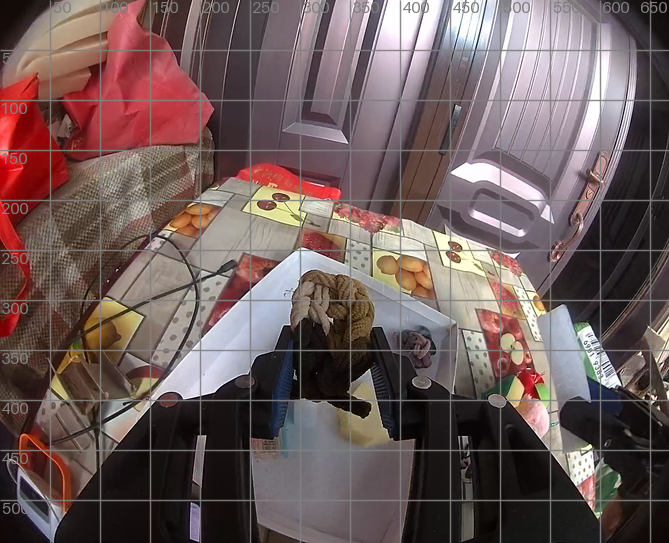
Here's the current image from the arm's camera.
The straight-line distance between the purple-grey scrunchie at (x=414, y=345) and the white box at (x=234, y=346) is 209 millimeters.
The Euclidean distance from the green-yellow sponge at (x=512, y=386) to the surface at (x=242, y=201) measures 544 millimeters.
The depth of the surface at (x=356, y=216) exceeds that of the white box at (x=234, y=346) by 271 millimeters.
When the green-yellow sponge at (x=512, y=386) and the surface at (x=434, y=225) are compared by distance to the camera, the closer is the green-yellow sponge at (x=512, y=386).
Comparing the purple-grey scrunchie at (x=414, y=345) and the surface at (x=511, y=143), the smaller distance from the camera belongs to the purple-grey scrunchie at (x=414, y=345).
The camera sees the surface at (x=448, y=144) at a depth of 543 millimeters.
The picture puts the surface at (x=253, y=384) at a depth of 76 millimeters.
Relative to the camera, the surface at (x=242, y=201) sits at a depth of 479 millimeters.
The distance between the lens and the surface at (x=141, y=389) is 199 millimeters.
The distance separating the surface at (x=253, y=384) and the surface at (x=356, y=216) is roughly 495 millimeters.
